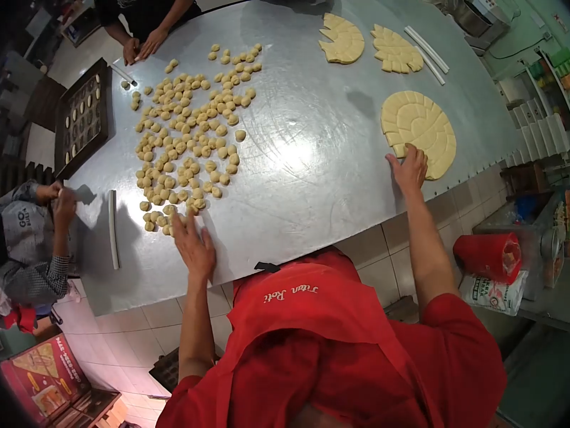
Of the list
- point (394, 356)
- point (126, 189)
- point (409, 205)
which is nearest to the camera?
point (394, 356)

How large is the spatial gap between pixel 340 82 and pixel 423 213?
0.487 metres

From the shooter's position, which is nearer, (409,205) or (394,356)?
(394,356)

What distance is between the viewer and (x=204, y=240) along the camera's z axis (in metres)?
0.559

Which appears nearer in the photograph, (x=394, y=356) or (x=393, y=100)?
(x=394, y=356)

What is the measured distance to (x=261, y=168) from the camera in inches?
23.63

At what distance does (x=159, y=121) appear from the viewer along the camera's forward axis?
607mm

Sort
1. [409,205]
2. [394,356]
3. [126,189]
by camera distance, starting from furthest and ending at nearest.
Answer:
[126,189] > [409,205] > [394,356]

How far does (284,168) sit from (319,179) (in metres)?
0.100

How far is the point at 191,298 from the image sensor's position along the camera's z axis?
1.553 feet

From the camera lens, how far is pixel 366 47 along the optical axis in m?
0.612

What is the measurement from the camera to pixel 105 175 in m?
0.597

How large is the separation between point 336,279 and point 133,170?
2.246 ft

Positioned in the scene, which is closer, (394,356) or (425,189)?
(394,356)

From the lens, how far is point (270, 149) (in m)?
0.605

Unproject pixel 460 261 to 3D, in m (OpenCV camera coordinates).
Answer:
(1.467, 0.414, 1.382)

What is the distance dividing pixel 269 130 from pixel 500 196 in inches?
86.34

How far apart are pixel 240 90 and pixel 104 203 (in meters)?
0.618

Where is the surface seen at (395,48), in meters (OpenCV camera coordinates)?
(0.428, -0.656, 0.598)

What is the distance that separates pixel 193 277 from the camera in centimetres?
50.8

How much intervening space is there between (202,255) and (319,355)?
42.0 centimetres

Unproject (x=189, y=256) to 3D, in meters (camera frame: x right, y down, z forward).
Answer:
(-0.251, 0.112, 0.529)

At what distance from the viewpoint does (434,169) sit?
1.940 feet
